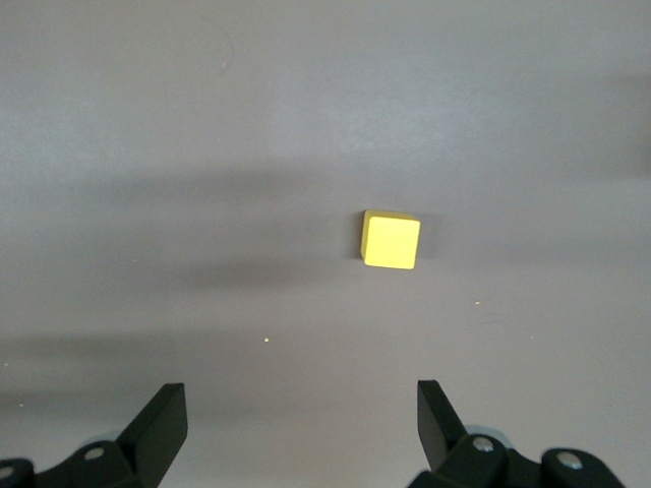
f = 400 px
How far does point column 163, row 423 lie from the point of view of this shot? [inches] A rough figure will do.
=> 5 in
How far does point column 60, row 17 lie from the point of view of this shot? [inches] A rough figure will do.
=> 15 in
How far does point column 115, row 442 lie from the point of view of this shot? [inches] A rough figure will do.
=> 4 in
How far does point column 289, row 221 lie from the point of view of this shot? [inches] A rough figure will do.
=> 17 in
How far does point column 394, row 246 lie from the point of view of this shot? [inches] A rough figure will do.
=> 15 in
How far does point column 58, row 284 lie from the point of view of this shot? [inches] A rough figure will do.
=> 17 in
